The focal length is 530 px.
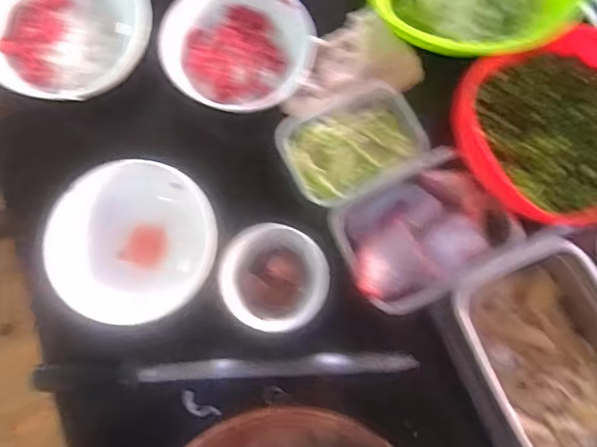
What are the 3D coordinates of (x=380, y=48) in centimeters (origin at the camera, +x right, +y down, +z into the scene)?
(10.2, -22.1, 64.2)

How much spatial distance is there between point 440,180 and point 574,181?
0.15 metres

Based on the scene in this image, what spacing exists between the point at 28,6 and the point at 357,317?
567mm

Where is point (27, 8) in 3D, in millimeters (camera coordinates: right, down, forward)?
(-324, -258, 600)

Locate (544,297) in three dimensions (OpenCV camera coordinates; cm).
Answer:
(26.5, 7.5, 59.4)

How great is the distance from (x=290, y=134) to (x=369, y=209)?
123 millimetres

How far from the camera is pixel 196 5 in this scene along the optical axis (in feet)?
1.99

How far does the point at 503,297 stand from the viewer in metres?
0.61

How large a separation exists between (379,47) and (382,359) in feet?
1.20

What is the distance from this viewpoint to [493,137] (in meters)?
0.61

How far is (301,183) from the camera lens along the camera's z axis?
585mm

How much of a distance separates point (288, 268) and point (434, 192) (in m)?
0.18

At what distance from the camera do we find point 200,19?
0.62 m

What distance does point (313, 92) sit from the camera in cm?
64.0

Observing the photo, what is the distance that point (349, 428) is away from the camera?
56.4 centimetres

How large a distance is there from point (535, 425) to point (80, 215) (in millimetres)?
510

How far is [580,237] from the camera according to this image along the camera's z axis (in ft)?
1.89

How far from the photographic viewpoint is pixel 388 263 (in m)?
0.57
